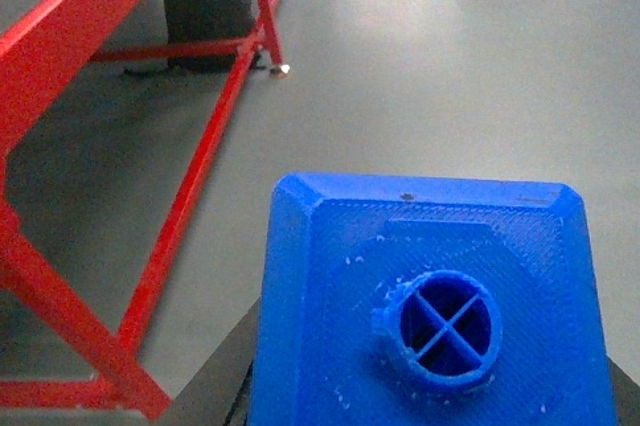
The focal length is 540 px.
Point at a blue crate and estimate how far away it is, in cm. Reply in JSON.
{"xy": [430, 352], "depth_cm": 6.3}
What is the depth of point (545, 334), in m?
0.065
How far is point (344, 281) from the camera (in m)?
0.065
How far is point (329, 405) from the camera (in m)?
0.062
